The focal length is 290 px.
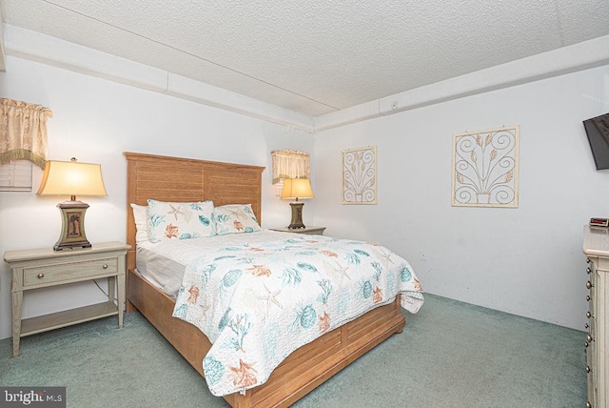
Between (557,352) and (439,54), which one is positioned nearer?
(557,352)

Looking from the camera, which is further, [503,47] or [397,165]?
[397,165]

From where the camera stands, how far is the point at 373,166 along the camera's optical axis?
4.11m

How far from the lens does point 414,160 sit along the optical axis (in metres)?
3.68

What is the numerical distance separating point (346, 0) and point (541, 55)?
6.47 feet

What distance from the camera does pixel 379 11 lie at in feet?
6.95

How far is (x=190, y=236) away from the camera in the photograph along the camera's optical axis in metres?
2.88

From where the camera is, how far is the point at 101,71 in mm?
2715

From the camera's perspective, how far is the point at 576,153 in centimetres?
260

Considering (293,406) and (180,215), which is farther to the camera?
(180,215)

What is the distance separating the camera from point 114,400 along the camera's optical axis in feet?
5.40

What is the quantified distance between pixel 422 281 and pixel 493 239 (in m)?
0.96

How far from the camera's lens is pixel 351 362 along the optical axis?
203cm

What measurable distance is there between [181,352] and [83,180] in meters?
1.62

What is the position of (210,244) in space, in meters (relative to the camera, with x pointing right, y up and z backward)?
(-0.80, -0.35, -2.51)

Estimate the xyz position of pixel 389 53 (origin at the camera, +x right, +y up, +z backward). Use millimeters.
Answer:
(787, 1385, -2709)

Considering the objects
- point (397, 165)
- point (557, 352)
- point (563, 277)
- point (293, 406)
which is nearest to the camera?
point (293, 406)

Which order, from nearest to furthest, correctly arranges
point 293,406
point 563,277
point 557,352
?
point 293,406 < point 557,352 < point 563,277

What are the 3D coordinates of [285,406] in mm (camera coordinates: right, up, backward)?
(-99, -1077, -1561)

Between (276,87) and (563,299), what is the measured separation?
3628 mm

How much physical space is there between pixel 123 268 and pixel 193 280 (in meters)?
1.13

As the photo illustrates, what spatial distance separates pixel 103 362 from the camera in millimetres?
2023

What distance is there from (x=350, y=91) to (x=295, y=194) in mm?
1521
